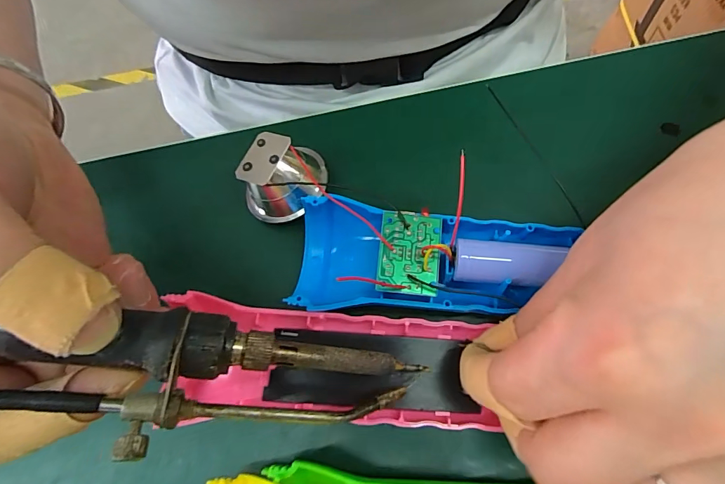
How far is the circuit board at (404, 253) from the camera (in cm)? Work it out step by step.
Opposite edges: (414, 212), (406, 294)
Real size ≈ 3.5 cm
Apparent size = √((414 - 406)² + (294 - 212)²) = 82 px
Focal length ≈ 400 px
Distance from the camera = focal length × real size / apparent size = 400 × 3.5 / 82 = 17.1 cm
